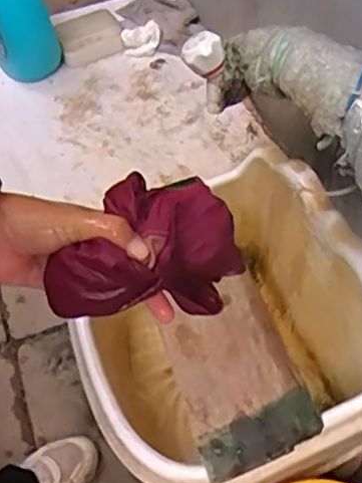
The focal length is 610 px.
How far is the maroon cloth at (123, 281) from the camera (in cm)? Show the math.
Edge pixels: (46, 262), (244, 264)
Actual size ≈ 14.9 cm
Size in the image = √((244 − 46)² + (264 − 262)²) = 198 px
Depth = focal length × actual size ÷ size in the image = 610 × 14.9 ÷ 198 = 45.9 cm
